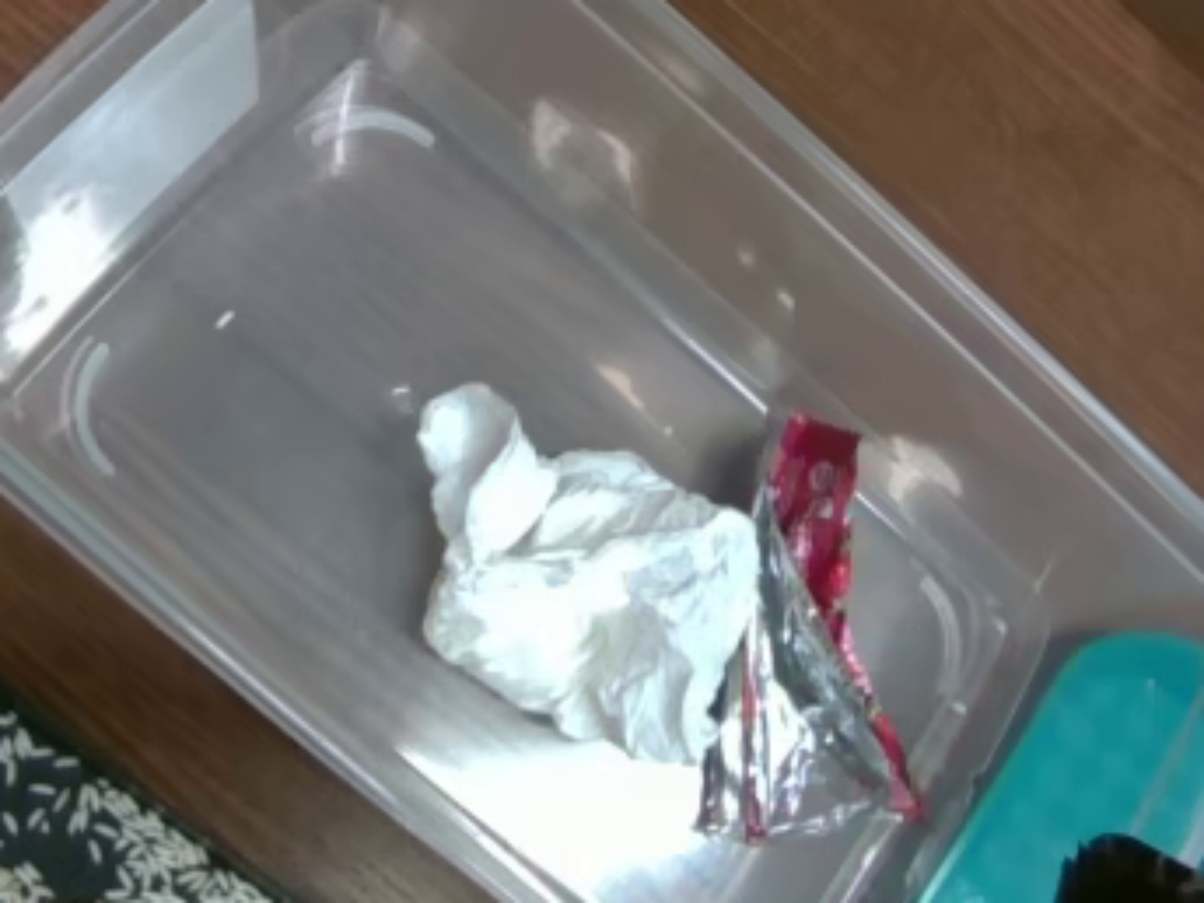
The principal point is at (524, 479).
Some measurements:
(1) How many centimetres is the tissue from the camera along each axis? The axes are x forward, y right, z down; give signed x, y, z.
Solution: [31.6, 2.2, 2.4]
